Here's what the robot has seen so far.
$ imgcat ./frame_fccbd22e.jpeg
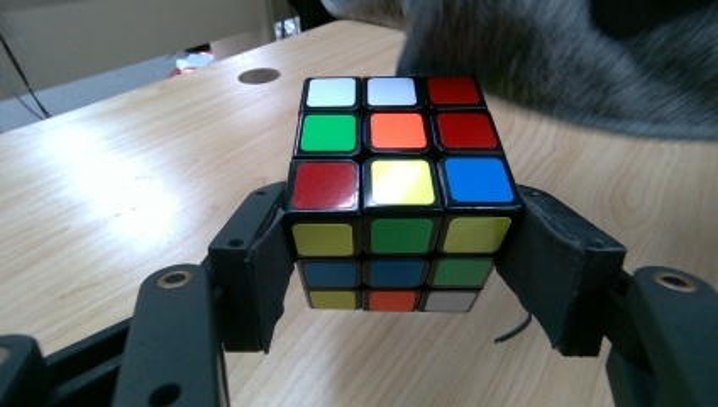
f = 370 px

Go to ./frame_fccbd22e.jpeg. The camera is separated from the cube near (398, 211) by 8cm.
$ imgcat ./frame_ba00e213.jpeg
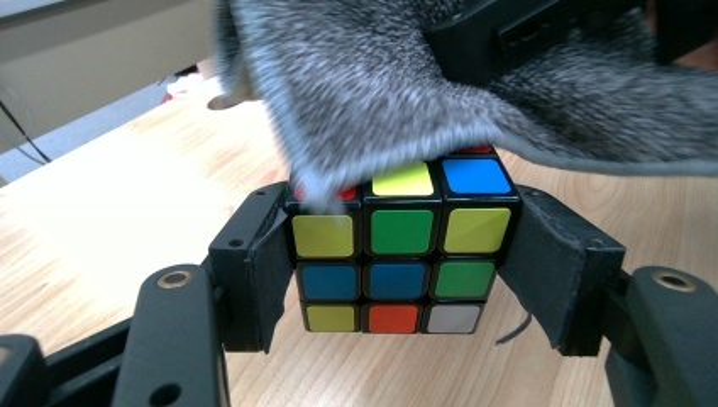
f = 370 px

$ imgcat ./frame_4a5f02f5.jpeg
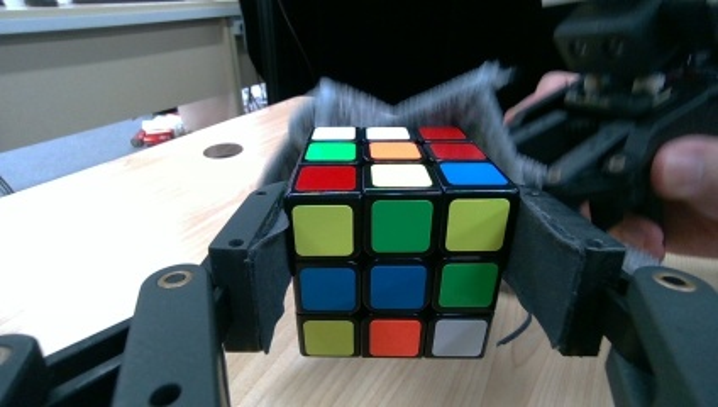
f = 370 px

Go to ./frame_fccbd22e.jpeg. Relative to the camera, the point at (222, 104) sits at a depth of 38cm.
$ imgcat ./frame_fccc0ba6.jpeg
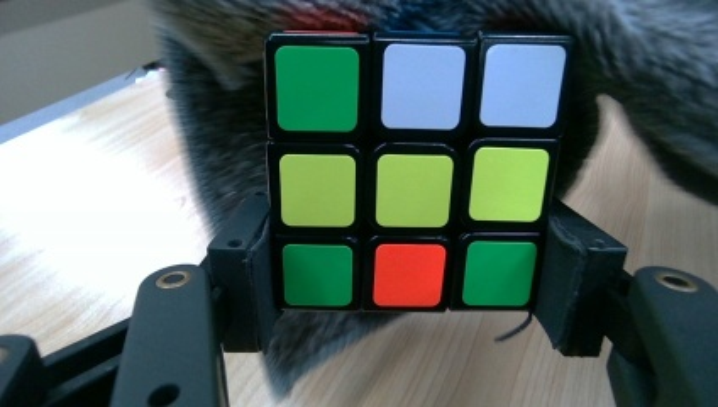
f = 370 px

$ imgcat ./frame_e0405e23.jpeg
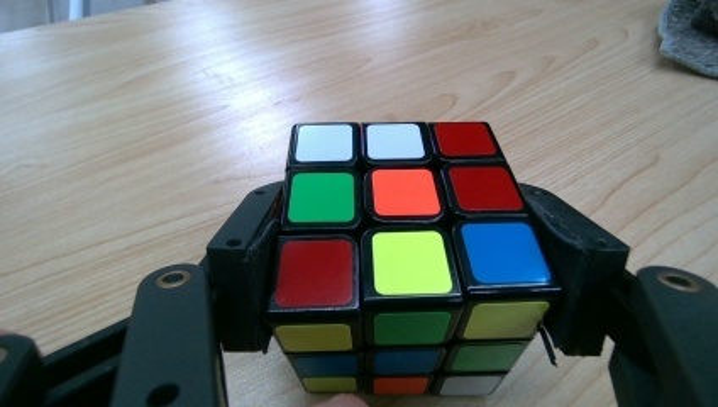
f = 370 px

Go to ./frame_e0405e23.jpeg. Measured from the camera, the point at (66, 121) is 20cm away.
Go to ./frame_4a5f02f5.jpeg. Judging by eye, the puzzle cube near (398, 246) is 9cm from the camera.
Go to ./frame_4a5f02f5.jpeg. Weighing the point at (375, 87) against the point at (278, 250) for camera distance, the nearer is the point at (278, 250).
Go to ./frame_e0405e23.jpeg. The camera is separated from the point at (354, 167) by 9cm.
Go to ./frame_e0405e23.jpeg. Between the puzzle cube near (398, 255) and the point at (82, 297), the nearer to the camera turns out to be the puzzle cube near (398, 255).
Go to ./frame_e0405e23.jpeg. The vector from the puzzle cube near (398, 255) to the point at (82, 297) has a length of 13cm.
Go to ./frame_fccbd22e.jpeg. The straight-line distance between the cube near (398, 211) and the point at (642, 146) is 32cm.
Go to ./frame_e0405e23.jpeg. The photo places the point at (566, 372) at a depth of 11cm.
